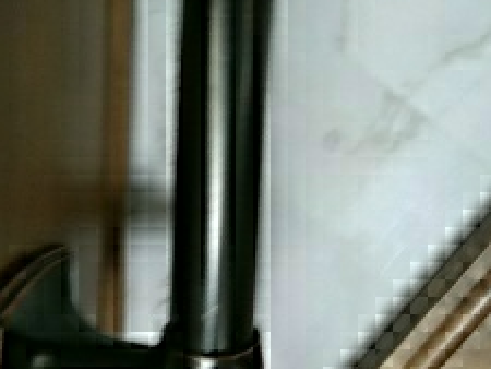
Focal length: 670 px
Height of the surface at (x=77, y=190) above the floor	4.3 centimeters
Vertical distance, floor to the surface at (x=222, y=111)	8.1 centimeters
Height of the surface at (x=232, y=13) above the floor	8.1 centimeters
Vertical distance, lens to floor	22.6 centimeters
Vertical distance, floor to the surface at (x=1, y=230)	8.8 centimeters
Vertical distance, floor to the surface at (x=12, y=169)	8.2 centimeters
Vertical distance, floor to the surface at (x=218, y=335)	8.2 centimeters
